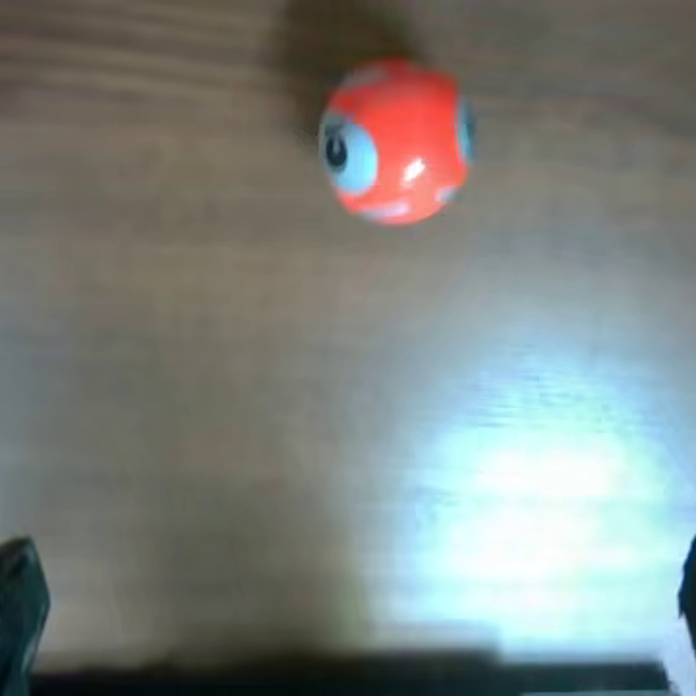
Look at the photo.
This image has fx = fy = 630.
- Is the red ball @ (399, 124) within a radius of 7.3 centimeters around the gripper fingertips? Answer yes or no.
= No
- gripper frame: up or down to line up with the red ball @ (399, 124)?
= Up
